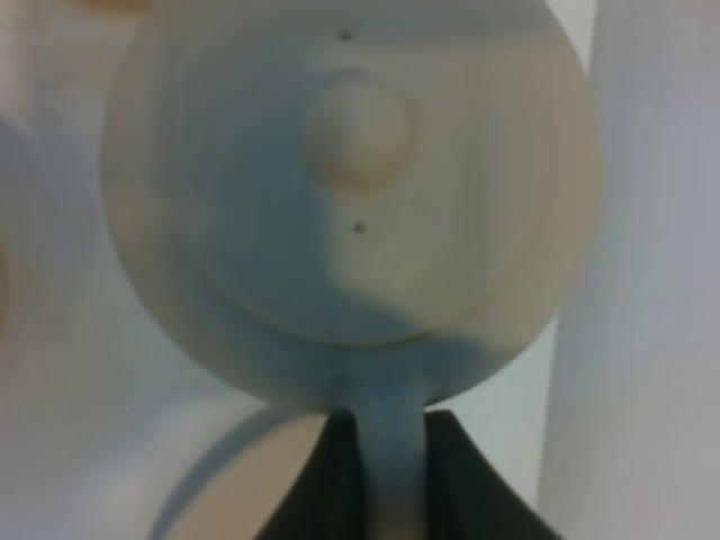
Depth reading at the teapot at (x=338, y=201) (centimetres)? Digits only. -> 16.3
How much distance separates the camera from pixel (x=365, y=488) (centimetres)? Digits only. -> 10.4
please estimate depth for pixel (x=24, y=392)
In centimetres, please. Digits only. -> 17.6
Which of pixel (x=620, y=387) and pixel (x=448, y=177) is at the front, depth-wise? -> pixel (x=448, y=177)
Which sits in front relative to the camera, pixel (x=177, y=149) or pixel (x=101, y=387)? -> pixel (x=177, y=149)
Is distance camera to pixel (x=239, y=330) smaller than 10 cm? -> No
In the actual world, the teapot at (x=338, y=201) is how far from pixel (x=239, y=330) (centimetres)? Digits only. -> 3.9
